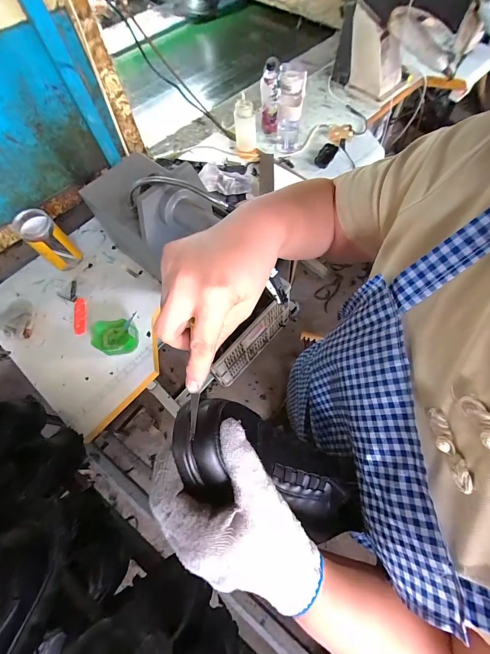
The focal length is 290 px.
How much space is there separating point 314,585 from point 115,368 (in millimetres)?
677

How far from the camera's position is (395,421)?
0.228m

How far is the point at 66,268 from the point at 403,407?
3.244 ft

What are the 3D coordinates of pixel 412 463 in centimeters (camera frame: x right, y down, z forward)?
(12.8, 10.3, 21.4)

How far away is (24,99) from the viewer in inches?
32.54

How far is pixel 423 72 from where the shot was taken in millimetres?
1168

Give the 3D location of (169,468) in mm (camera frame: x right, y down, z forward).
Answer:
(-57, 108, 224)

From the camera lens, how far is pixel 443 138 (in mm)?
213

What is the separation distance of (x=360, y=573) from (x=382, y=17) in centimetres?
155.4

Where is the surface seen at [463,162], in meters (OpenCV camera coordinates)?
(0.155, -0.116, 0.195)

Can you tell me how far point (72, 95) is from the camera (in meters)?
0.783

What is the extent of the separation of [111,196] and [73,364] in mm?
439

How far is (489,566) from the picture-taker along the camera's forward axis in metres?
0.168

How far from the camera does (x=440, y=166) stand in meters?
0.213

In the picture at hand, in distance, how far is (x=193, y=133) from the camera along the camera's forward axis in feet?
4.082

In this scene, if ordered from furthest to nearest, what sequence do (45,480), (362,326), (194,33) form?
(194,33) → (45,480) → (362,326)

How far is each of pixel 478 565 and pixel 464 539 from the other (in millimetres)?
13

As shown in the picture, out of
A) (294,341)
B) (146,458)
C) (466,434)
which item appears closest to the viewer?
(466,434)

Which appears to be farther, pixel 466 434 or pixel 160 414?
pixel 160 414

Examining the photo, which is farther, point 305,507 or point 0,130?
point 0,130

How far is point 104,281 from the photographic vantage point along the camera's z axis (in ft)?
2.860

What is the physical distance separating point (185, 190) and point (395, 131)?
1.683 meters

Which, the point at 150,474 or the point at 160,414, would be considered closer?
the point at 150,474
